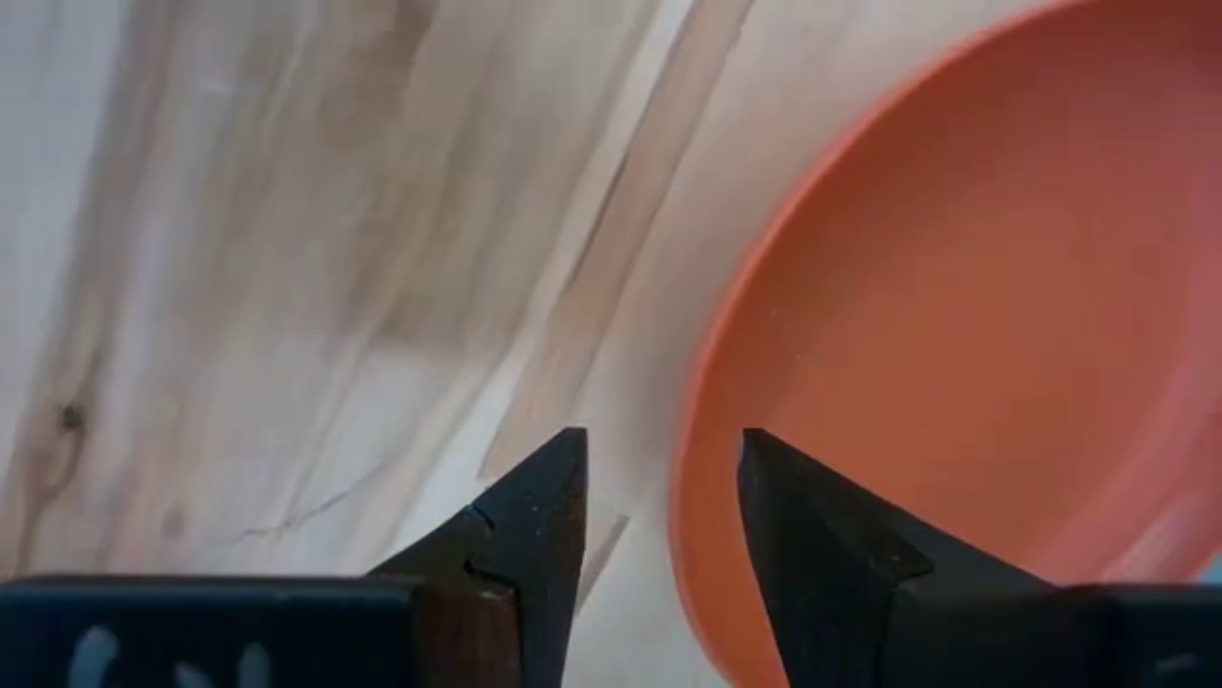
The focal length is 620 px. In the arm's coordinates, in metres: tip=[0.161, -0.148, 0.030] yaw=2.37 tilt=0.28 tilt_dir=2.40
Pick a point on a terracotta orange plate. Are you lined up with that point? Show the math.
Terracotta orange plate: at (965, 341)
Going straight down, the gripper lands at: (603, 367)
Offset right in the picture ≈ 0.104 m
Offset up in the picture ≈ -0.001 m
Picture right, in the arm's axes = (cos(yaw), sin(yaw)) = (cos(2.37), sin(2.37)) = (-0.717, 0.697)
Picture up, in the arm's axes = (-sin(yaw), cos(yaw)) = (-0.697, -0.717)
Move = offset right × picture right + offset up × picture up = 0.104 × (-0.717, 0.697) + (-0.001) × (-0.697, -0.717) = (-0.074, 0.073) m
Target = tip + move = (0.161, -0.148) + (-0.074, 0.073) = (0.087, -0.075) m
Distance to move = √((-0.074)² + 0.073²) = 0.104 m
Lined up (within 0.02 m)? 0.104 ≥ 0.02, so no
